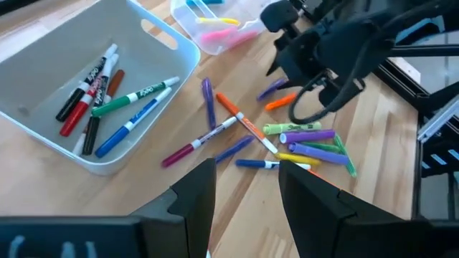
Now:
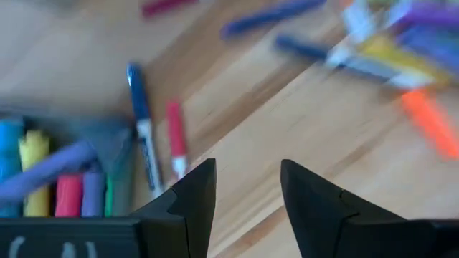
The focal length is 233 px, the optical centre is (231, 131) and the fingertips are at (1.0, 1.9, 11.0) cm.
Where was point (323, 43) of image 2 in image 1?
[259, 159]
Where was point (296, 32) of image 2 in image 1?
[244, 157]
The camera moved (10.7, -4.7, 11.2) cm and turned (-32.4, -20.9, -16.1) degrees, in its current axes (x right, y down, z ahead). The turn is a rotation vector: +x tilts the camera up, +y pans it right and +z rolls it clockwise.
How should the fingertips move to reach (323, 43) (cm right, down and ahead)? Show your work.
Same point in image 1: (259, 159)
Lens distortion: small
Corrected for the turn = (259, 159) rotated by (32.4, 20.9, 16.1) degrees = (372, 38)
Parallax in x = 372 − 323 = 49 px
Pixels from centre = 372 − 231 = 141 px
Depth = (focal length × move right − pixels from centre × move ahead) / parallax = (233 × 10.7 − 141 × 11.2) / 49 = (2493.1 − 1579.2) / 49 = 913.9 / 49 = 18.7 cm
Right of the camera ≈ 7.5 cm
Down from the camera ≈ -7.1 cm
From the fingertips = (right, down, depth) − fingertips = (7.5, -7.1, 18.7) − (1.0, 1.9, 11.0) = (6.5, -9.0, 7.7) cm
If I closed now, would that point be between the fingertips? no
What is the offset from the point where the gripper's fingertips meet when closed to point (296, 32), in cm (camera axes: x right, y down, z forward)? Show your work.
Same point in image 1: (244, 157)
Lens distortion: small
Corrected for the turn = (244, 157) rotated by (32.4, 20.9, 16.1) degrees = (355, 31)
Parallax in x = 355 − 296 = 59 px
Pixels from centre = 355 − 231 = 124 px
Depth = (focal length × move right − pixels from centre × move ahead) / parallax = (233 × 10.7 − 124 × 11.2) / 59 = (2493.1 − 1388.8) / 59 = 1104.3 / 59 = 18.7 cm
Right of the camera = (x − centre x) × depth / focal length = (296 − 231) × 18.7 / 233 = 5.2 cm
Down from the camera = (y − centre y) × depth / focal length = (32 − 131) × 18.7 / 233 = -7.9 cm
From the fingertips = (right, down, depth) − fingertips = (5.2, -7.9, 18.7) − (1.0, 1.9, 11.0) = (4.2, -9.8, 7.7) cm
If I closed now, would that point be between the fingertips? no
